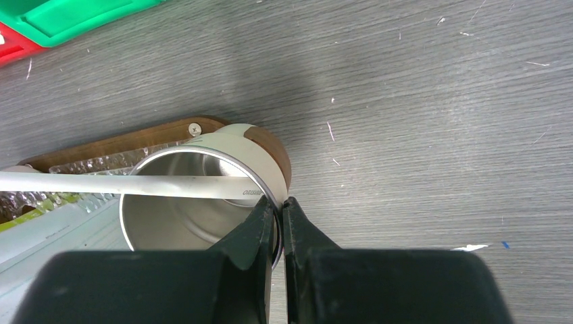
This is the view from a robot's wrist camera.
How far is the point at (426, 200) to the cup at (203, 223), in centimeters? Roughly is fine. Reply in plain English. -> Straight-line distance, the point at (426, 200) to the cup at (203, 223): 17 cm.
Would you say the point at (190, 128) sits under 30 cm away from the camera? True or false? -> True
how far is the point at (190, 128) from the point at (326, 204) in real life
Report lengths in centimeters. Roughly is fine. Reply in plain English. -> Measured in 3D, the distance from the point at (326, 204) to the point at (190, 128) is 13 cm.
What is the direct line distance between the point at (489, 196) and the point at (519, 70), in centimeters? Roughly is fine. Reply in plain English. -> The point at (489, 196) and the point at (519, 70) sit about 9 cm from each other.
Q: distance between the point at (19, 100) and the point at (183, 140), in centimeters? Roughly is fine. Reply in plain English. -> Going straight from the point at (19, 100) to the point at (183, 140) covers 22 cm.
